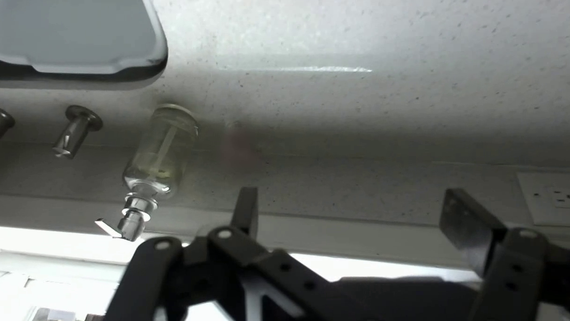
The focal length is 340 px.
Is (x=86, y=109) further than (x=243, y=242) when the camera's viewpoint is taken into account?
Yes

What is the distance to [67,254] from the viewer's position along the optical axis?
1.769ft

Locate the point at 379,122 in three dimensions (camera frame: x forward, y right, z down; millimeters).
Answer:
(453, 124, -51)

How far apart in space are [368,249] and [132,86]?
38.2 centimetres

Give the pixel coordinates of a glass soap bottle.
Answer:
(161,155)

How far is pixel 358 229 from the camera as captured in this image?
453 millimetres

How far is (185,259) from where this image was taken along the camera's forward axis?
4.29 inches

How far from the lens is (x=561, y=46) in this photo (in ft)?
1.101

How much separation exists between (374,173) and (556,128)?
22.4cm

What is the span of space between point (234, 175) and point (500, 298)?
464 millimetres

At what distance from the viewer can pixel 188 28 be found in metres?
0.377

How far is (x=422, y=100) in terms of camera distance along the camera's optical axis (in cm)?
41.5

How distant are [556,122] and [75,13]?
656 mm

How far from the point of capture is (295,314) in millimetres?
79

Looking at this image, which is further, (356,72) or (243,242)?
(356,72)

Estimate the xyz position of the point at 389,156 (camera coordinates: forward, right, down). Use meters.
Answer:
(0.507, 0.154, -0.006)

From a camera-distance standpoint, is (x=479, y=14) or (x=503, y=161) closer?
(x=479, y=14)

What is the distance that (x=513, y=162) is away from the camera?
48.2 cm
